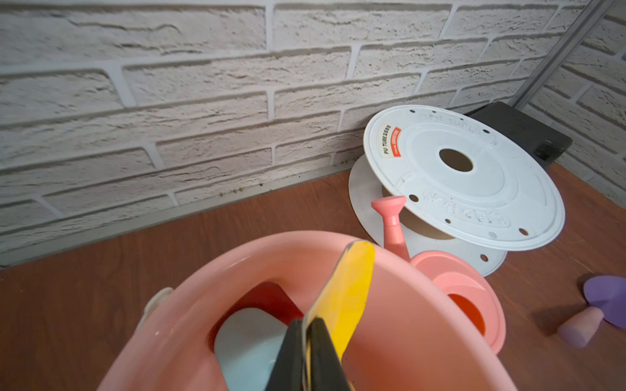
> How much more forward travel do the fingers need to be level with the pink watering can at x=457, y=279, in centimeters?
10.4 cm
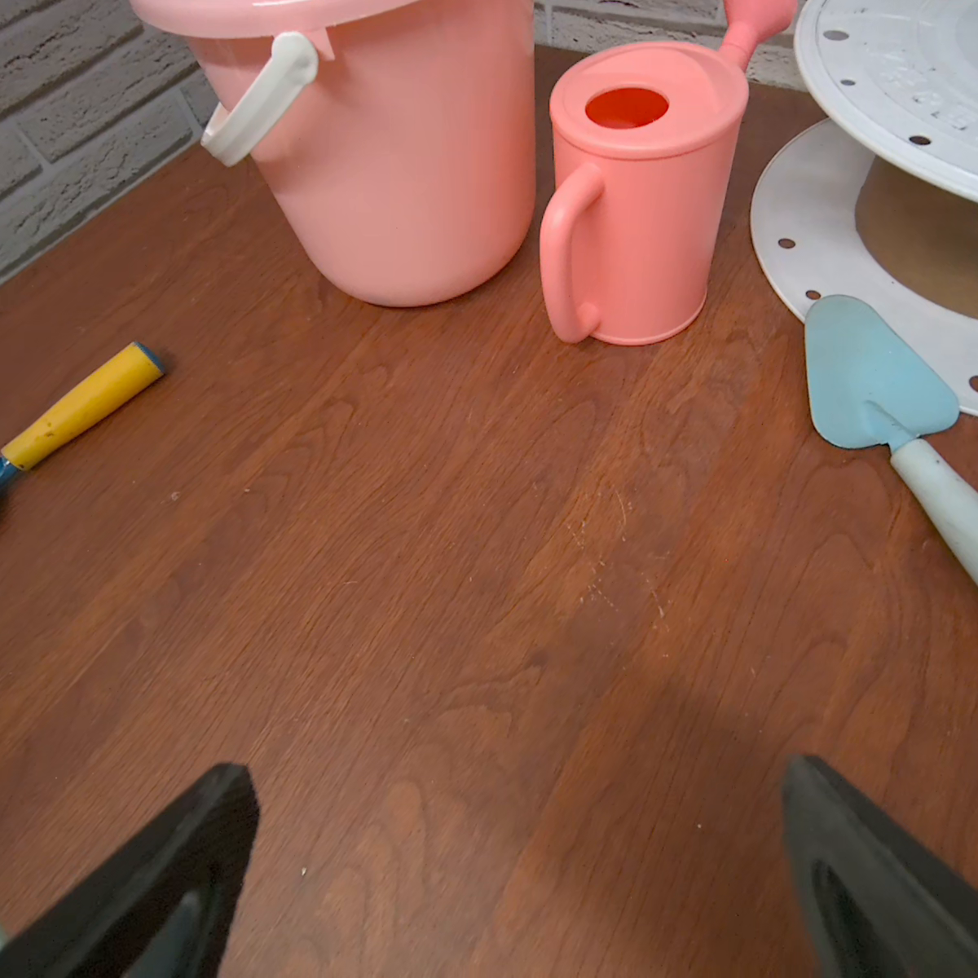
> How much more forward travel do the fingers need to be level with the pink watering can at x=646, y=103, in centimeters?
26.1 cm
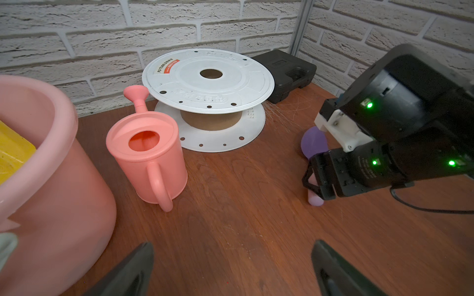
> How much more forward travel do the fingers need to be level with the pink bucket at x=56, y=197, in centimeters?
5.2 cm
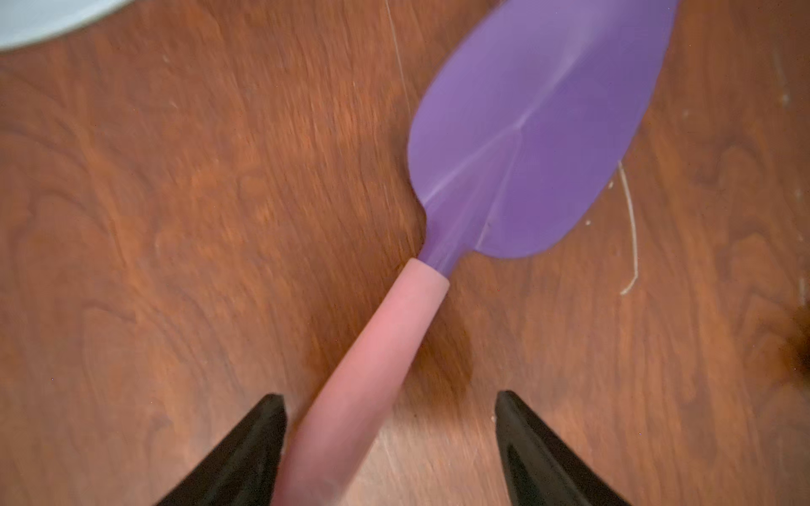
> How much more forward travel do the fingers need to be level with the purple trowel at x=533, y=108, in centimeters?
6.1 cm
